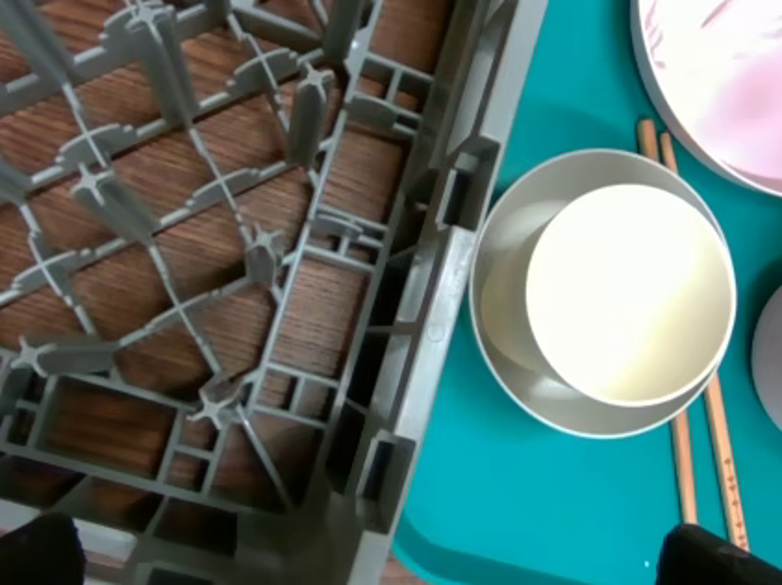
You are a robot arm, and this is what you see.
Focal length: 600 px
Where's the teal tray near (542,511) relative to the claw, left or right?
right
I'd like the distance from the camera to the teal tray near (542,511).
~11.5 inches
